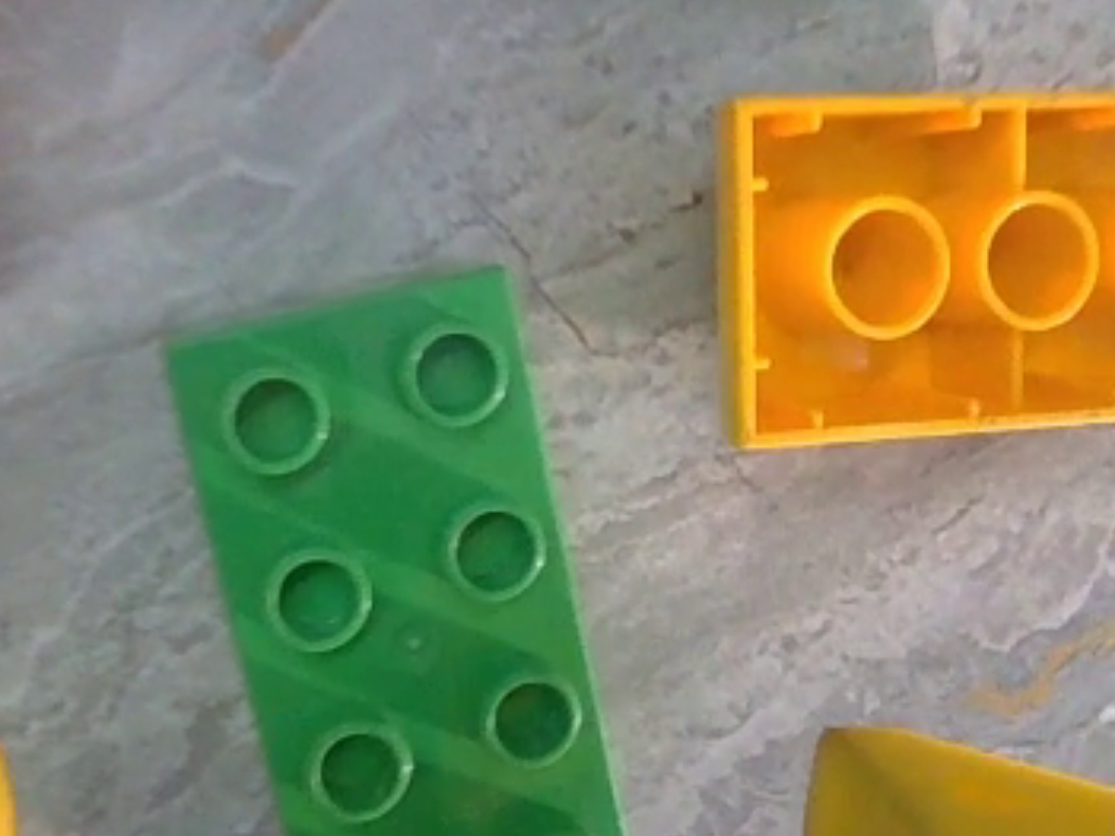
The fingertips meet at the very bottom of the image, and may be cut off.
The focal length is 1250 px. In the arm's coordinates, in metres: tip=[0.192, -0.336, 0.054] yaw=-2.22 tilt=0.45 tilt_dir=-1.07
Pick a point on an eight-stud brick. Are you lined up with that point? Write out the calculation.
Eight-stud brick: at (405, 637)
Where the gripper would land: (364, 722)
Offset right in the image: about 0.004 m
Offset up in the image: about 0.008 m
Image right, in the arm's axes = (cos(yaw), sin(yaw)) = (cos(-2.22), sin(-2.22)) = (-0.605, -0.797)
Image up, in the arm's axes = (-sin(yaw), cos(yaw)) = (0.797, -0.605)
Move = offset right * image right + offset up * image up = 0.004 * (-0.605, -0.797) + 0.008 * (0.797, -0.605) = (0.004, -0.008) m
Goal = tip + move = (0.192, -0.336) + (0.004, -0.008) = (0.196, -0.344) m
Distance to move = sqrt(0.004^2 + (-0.008)^2) = 0.009 m
Lined up (within 0.02 m)? 0.009 < 0.02, so yes
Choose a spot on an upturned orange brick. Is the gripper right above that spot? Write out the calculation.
Upturned orange brick: at (1030, 265)
Where the gripper would land: (364, 722)
Offset right in the image: about 0.067 m
Offset up in the image: about 0.041 m
Image right, in the arm's axes = (cos(yaw), sin(yaw)) = (cos(-2.22), sin(-2.22)) = (-0.605, -0.797)
Image up, in the arm's axes = (-sin(yaw), cos(yaw)) = (0.797, -0.605)
Move = offset right * image right + offset up * image up = 0.067 * (-0.605, -0.797) + 0.041 * (0.797, -0.605) = (-0.008, -0.078) m
Goal = tip + move = (0.192, -0.336) + (-0.008, -0.078) = (0.184, -0.414) m
Distance to move = sqrt((-0.008)^2 + (-0.078)^2) = 0.078 m
Lined up (within 0.02 m)? 0.078 >= 0.02, so no
